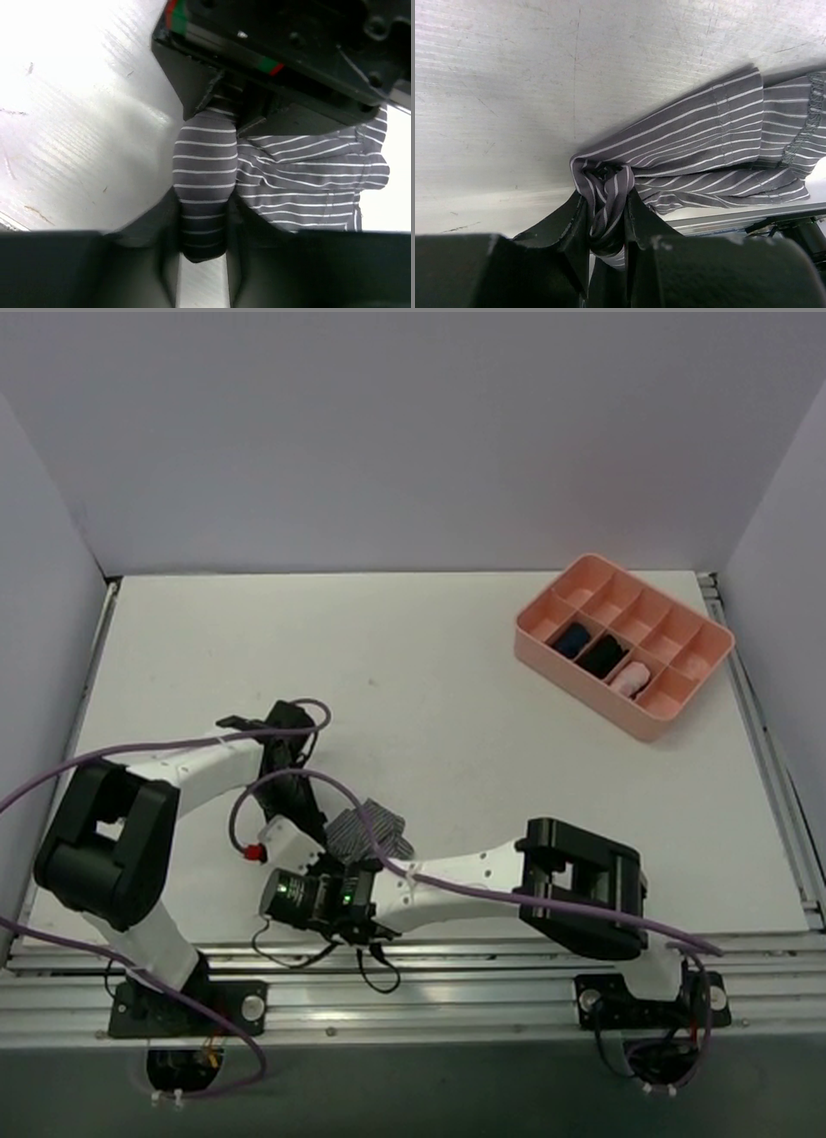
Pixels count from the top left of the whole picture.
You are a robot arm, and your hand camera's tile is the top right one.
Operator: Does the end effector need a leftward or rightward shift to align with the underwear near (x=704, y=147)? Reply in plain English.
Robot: Relative to the gripper, the underwear near (x=704, y=147) is on the right.
